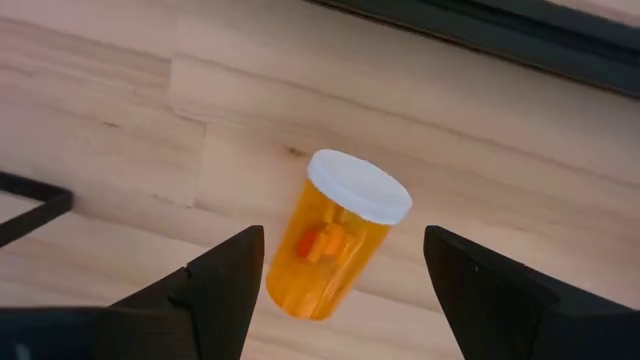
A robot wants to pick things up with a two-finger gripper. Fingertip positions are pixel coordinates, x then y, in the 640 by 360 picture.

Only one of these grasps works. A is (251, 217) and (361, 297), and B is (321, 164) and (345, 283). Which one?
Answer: A

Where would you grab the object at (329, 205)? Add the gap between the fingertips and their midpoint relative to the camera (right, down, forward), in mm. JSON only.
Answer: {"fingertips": [[271, 205], [396, 249]], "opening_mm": 64, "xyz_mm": [8, 22, 155]}

